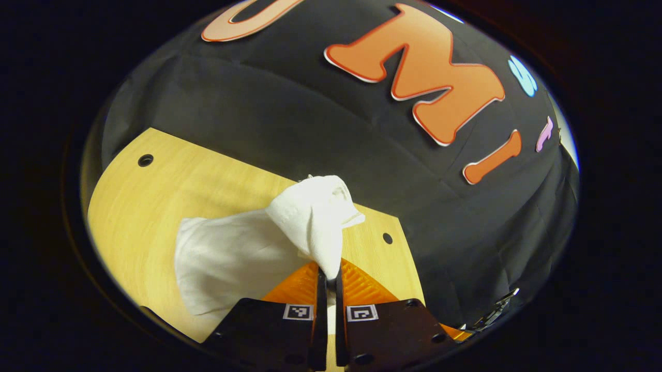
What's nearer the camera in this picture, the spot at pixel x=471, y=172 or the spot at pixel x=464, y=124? The spot at pixel x=464, y=124
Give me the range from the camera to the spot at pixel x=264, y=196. Around 45.0 cm
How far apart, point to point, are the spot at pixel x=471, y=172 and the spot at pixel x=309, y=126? Around 52.9 cm
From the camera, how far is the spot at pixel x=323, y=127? Around 33.9 cm
